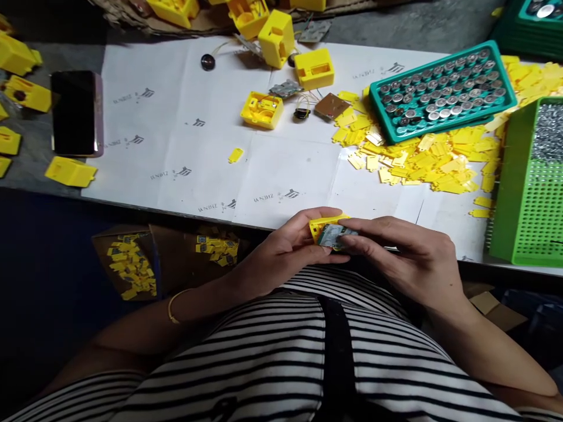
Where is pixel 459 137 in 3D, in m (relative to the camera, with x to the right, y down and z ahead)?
(0.219, -0.120, 0.210)

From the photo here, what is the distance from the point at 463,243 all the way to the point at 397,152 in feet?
0.605

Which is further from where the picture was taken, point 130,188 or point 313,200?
point 130,188

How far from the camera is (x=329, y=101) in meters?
0.238

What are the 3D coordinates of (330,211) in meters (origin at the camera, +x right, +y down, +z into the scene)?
(0.052, 0.000, 0.193)

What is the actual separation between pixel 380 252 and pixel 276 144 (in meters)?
0.225

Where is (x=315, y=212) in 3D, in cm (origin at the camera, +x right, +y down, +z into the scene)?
(3.7, 0.3, 19.4)

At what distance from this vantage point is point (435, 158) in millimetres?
214

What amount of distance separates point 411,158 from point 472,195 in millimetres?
103

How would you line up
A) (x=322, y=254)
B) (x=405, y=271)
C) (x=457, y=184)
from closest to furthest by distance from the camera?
(x=405, y=271) < (x=322, y=254) < (x=457, y=184)

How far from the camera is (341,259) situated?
0.626 ft

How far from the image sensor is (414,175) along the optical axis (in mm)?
229

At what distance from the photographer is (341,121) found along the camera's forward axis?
0.801ft

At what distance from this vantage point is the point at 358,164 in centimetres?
24.3

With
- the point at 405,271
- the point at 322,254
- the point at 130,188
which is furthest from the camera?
the point at 130,188

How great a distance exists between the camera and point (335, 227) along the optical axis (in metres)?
0.170

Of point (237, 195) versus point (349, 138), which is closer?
point (349, 138)

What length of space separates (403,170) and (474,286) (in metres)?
0.919

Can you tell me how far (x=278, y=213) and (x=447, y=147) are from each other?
24.2cm

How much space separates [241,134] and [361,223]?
23.5 cm

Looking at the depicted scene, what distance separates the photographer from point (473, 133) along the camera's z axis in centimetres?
21.0

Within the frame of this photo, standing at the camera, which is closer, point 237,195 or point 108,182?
point 237,195

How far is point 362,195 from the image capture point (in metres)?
0.247
